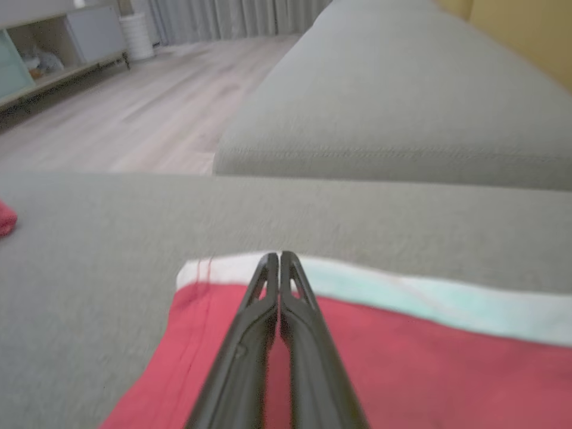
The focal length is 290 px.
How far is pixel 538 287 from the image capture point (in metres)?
0.15

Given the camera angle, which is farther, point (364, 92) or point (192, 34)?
point (192, 34)

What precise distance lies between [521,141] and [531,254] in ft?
0.87

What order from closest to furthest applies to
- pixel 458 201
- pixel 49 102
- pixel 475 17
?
1. pixel 458 201
2. pixel 475 17
3. pixel 49 102

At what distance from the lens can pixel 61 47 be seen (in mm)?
2122

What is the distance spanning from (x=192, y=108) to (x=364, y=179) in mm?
1466

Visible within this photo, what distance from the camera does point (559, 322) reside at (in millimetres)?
131

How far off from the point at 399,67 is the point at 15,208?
58.6cm

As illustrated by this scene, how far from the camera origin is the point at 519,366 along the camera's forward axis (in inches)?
4.54

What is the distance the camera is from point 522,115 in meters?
0.39

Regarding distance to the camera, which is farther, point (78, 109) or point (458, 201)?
point (78, 109)

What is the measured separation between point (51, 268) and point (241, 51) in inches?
114.43

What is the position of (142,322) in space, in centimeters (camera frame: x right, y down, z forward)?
(-7.7, 5.8, 15.1)

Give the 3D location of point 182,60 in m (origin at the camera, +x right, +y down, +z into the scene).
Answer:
(-0.921, -1.359, 2.671)

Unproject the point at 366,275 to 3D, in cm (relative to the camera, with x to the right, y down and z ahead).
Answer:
(4.2, 3.3, 15.5)

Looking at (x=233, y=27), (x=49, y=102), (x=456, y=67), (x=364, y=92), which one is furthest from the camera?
(x=233, y=27)

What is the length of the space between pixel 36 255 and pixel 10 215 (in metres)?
0.07

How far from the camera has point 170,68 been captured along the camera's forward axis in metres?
2.45

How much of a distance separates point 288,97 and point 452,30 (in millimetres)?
575

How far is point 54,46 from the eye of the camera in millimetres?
2125

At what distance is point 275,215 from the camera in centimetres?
22.0

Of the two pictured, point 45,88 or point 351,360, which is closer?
point 351,360

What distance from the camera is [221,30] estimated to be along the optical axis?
327.3cm
